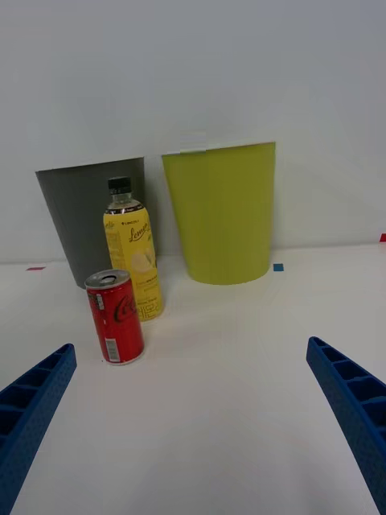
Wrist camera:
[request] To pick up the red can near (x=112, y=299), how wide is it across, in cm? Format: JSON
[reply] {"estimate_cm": 4.7}
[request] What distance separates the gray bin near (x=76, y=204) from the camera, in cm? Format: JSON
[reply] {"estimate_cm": 51.7}
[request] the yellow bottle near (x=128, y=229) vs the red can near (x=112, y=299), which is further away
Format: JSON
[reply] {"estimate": "yellow bottle"}
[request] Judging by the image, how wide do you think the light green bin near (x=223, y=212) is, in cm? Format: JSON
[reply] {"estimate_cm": 16.4}
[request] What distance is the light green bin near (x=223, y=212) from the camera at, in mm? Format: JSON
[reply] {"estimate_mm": 498}
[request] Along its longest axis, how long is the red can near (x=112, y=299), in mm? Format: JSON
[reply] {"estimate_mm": 112}
